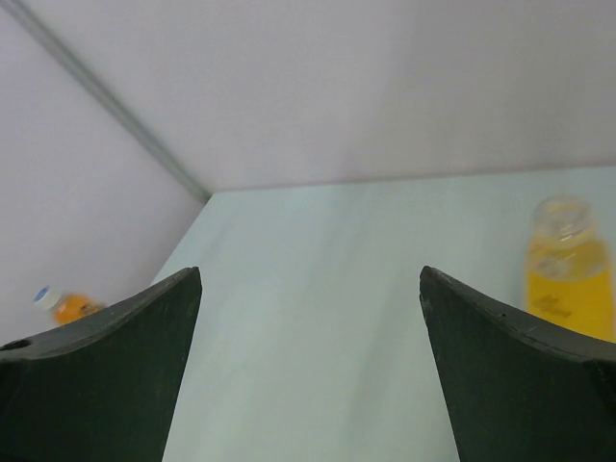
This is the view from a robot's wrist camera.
The actual distance between pixel 181,34 and pixel 333,426 is close to 23.6 inches.
From the lens, pixel 575,183 is about 18.4 inches away.
Ranking pixel 181,34 and pixel 295,446 by depth, the farther comes out as pixel 181,34.
The 3D distance between pixel 295,446 and pixel 397,428 comes to 5.0 inches.
By my estimate, pixel 397,428 is 15.4 inches from the camera.
Comparing how far pixel 367,327 and pixel 449,313 are from the camera, the nearer is pixel 449,313.
Taking depth into account, pixel 367,327 and pixel 449,313 are 15.1 inches apart.
